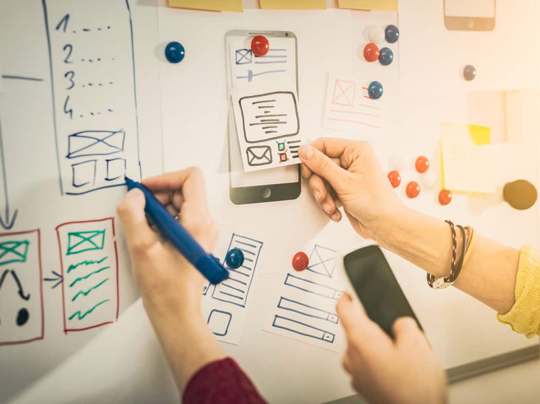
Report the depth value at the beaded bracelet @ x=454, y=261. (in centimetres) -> Maybe 48.0 cm.
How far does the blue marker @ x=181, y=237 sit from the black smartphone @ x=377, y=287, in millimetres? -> Straight line: 221 mm.
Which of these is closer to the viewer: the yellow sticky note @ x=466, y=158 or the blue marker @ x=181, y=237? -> Going with the blue marker.
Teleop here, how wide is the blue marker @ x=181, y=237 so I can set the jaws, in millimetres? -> 16 mm or so.
